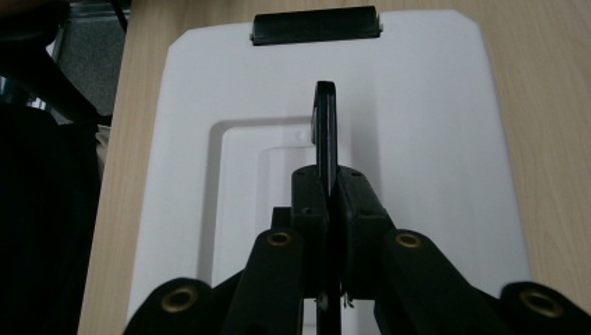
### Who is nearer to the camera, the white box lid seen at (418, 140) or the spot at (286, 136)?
the white box lid seen at (418, 140)

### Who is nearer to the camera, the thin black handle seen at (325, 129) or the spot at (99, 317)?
the thin black handle seen at (325, 129)

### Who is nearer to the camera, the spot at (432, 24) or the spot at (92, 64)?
the spot at (432, 24)

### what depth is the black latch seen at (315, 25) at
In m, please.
0.163 meters

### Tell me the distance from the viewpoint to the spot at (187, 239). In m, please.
0.144 meters

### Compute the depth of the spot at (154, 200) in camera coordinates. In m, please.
0.152 meters

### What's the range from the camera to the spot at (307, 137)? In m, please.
0.147 meters

